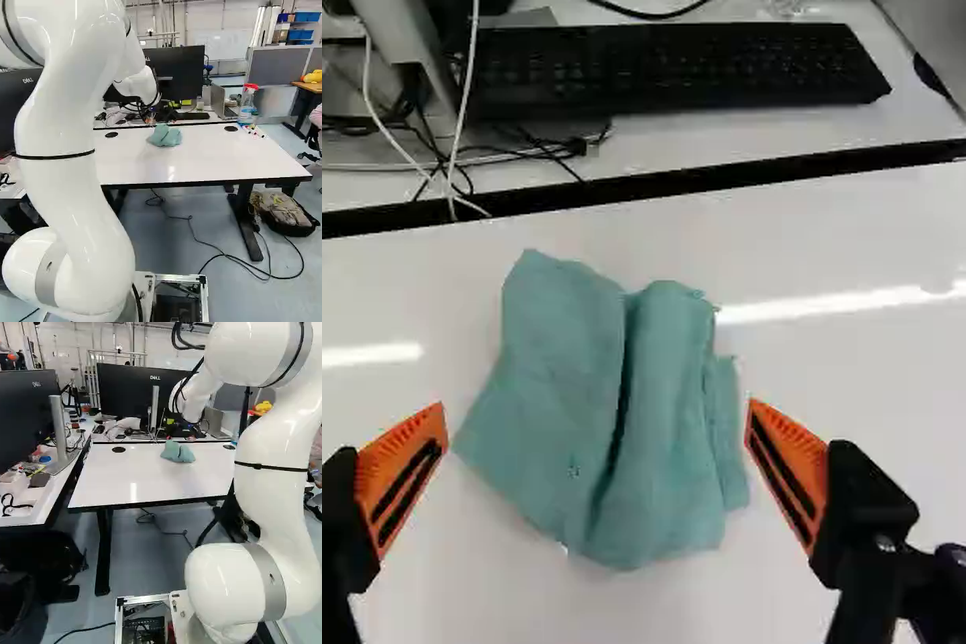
**Question:** Quick check: how far is pixel x=824, y=359 from the green towel seen at x=551, y=393?
(A) 10.6 centimeters
(B) 34.3 centimeters
(C) 15.7 centimeters
(D) 23.2 centimeters
**Answer:** (D)

**Question:** Given pixel x=398, y=322 and pixel x=590, y=30, return the one farther from the camera.
(A) pixel x=398, y=322
(B) pixel x=590, y=30
**Answer:** (B)

**Question:** Tell which is farther away: the green towel seen at x=551, y=393 or pixel x=458, y=13.
(A) pixel x=458, y=13
(B) the green towel seen at x=551, y=393
**Answer:** (A)

**Question:** Of pixel x=708, y=572 and pixel x=824, y=359, which sits deeper in the scene?
(A) pixel x=708, y=572
(B) pixel x=824, y=359
**Answer:** (B)

**Question:** Guess how far pixel x=504, y=175 is from the lens.
(A) 36.0 centimeters
(B) 87.5 centimeters
(C) 56.1 centimeters
(D) 136.5 centimeters
**Answer:** (A)

